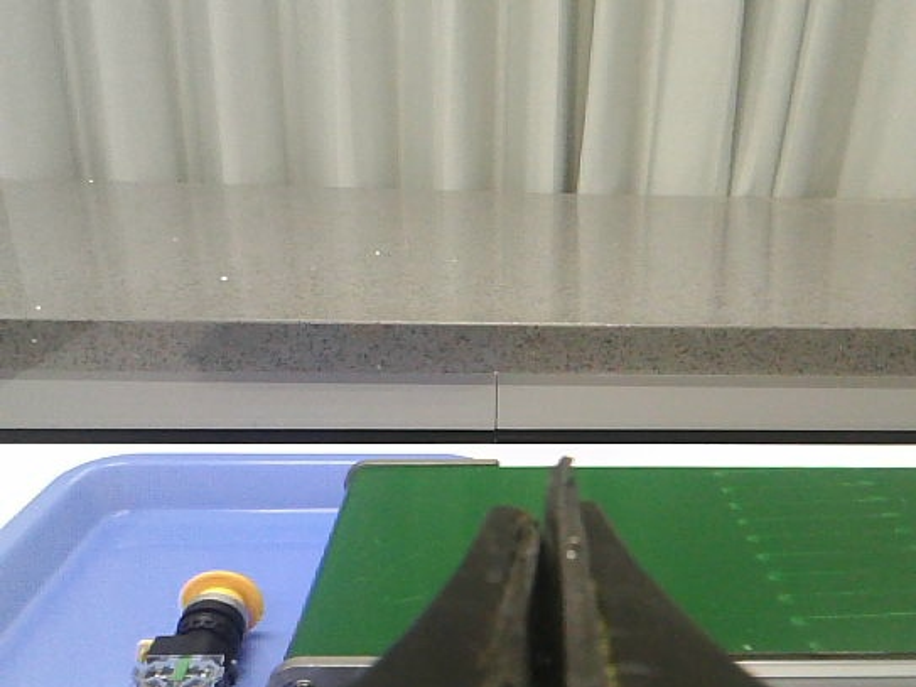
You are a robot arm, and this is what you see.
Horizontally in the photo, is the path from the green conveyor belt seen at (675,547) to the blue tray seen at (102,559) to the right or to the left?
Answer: left
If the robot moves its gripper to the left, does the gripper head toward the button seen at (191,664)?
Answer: yep
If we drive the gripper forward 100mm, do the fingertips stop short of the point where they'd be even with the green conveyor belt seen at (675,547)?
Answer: yep
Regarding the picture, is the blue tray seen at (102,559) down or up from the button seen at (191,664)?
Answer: up
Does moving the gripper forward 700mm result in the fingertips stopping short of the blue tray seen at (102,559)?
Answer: nope
